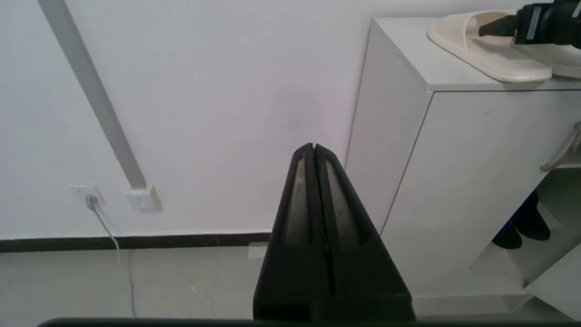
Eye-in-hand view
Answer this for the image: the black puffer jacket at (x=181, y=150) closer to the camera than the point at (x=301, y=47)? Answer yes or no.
not visible
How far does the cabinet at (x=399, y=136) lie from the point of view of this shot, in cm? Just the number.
48.6
